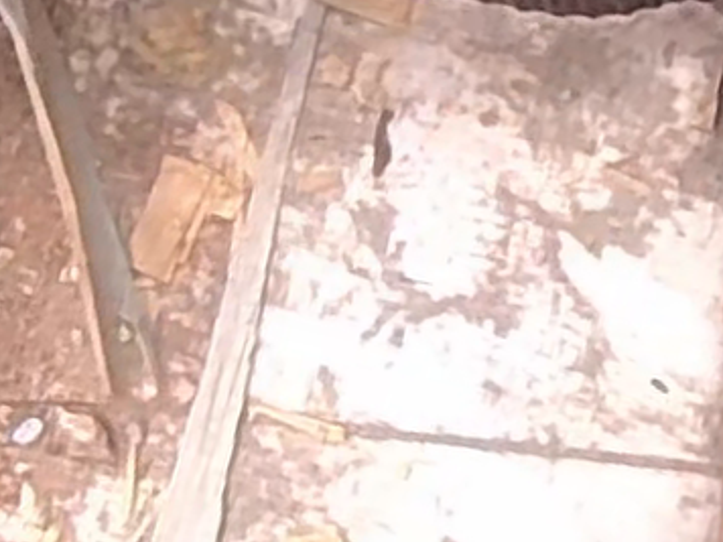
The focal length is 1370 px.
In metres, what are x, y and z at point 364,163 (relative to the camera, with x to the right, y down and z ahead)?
(0.001, -0.032, 0.409)

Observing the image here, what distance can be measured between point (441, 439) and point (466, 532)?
0.03m

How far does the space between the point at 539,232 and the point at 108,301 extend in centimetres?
12.8

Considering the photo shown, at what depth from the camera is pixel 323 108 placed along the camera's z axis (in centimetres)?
41.1

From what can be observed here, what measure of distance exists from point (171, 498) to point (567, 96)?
0.17 m

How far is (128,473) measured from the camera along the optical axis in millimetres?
383

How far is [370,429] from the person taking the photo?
1.291 ft

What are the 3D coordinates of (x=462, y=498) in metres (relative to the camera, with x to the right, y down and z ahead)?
(0.028, 0.064, 0.392)

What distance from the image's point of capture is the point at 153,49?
40.8 centimetres

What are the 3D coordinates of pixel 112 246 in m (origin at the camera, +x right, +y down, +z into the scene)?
(-0.072, -0.007, 0.392)

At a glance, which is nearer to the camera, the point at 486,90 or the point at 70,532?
the point at 70,532

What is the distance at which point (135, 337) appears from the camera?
1.274 feet

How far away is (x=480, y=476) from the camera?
1.293 feet

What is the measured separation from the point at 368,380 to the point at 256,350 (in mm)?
33

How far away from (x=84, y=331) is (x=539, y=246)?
136mm

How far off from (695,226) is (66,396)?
192mm

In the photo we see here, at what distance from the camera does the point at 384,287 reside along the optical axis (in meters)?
0.40

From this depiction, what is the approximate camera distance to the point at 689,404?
40.3 cm

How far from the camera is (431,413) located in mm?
396
